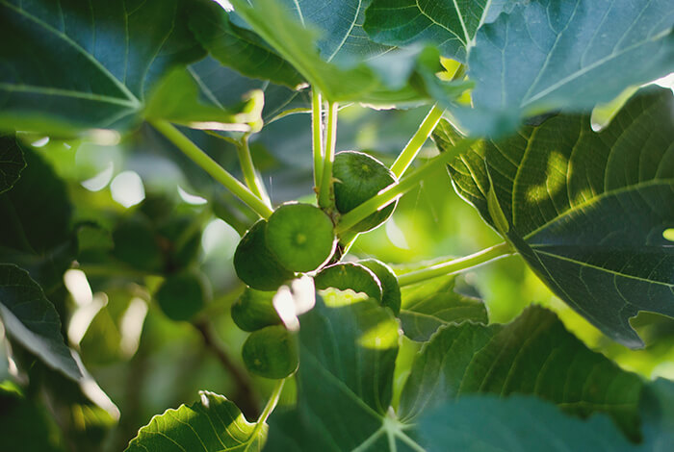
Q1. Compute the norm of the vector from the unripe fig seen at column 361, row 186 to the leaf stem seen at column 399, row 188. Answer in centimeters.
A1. ~2.0 centimeters

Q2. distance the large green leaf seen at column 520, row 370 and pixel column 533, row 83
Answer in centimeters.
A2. The distance is about 13.1 centimeters.

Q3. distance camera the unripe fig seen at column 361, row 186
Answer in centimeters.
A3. Around 42.5 centimeters.

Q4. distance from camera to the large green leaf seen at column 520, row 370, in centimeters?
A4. The camera is 41.5 centimeters from the large green leaf seen at column 520, row 370.

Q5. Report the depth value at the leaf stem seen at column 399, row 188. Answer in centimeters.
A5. About 41.4 centimeters from the camera.

